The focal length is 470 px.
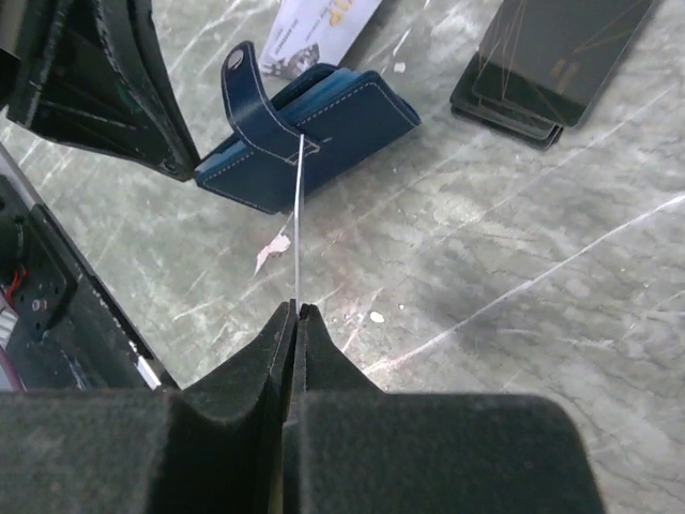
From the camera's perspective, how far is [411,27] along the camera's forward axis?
0.876 feet

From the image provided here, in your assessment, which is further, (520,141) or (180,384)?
(180,384)

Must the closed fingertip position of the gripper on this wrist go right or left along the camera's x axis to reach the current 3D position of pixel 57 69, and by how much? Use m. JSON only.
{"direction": "left", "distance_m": 0.105}

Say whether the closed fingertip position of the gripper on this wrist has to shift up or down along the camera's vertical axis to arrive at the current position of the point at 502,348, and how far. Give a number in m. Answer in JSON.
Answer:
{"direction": "down", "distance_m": 0.026}

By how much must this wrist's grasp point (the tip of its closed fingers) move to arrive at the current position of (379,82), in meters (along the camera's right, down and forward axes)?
(0.030, -0.094, 0.054)

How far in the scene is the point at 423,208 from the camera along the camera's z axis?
252 millimetres

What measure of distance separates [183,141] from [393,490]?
23.1 centimetres

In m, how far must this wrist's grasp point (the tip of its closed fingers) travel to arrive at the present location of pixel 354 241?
0.12

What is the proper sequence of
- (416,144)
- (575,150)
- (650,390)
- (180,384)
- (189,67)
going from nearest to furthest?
(650,390) < (575,150) < (416,144) < (180,384) < (189,67)

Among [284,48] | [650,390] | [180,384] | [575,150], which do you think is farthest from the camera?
[180,384]

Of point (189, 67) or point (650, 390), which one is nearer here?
point (650, 390)

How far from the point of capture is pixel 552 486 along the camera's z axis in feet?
0.10

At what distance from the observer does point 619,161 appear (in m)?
0.21

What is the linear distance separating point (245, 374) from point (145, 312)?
29.5 centimetres

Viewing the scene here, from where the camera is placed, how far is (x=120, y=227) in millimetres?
374

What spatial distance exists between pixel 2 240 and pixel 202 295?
8.93 inches

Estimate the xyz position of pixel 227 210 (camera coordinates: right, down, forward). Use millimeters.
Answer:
(-80, -32, 319)

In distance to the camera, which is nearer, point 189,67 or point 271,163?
point 271,163

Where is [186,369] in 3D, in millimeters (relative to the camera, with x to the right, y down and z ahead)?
(-110, 79, 320)

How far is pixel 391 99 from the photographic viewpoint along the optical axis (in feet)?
0.70

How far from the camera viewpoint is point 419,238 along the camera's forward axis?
251 mm

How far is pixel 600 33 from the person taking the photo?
214 mm

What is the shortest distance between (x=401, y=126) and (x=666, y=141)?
114 mm

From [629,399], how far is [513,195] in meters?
0.10

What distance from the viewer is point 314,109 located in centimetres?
20.5

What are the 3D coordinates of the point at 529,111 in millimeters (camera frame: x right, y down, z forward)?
(88, -69, 225)

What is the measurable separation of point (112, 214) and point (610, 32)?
361mm
